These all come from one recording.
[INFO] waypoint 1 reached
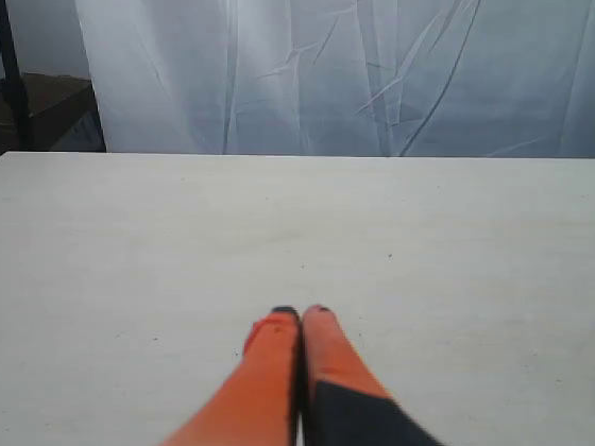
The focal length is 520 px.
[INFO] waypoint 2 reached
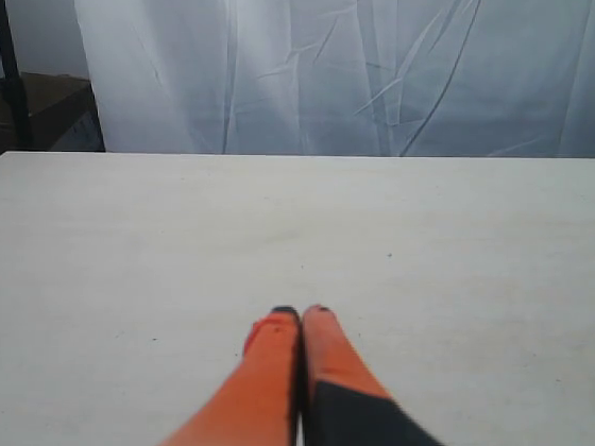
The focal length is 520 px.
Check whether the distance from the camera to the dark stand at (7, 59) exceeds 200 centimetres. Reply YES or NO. NO.
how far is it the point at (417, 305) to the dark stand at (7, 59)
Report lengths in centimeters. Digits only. 68.6
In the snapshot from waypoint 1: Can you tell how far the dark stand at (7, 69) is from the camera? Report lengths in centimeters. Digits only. 76.8
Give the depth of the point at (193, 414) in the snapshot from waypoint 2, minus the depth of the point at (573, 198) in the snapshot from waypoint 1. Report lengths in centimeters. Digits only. -26.3
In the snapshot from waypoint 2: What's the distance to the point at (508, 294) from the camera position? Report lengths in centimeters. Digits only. 45.5
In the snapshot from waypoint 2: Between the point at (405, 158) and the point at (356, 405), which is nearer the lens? point at (356, 405)
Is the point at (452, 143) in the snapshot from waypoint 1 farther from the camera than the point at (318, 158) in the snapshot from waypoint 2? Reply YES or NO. YES.
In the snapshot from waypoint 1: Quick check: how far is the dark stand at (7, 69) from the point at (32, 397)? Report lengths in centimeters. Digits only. 58.9
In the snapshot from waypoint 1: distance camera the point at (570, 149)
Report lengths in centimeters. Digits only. 83.3
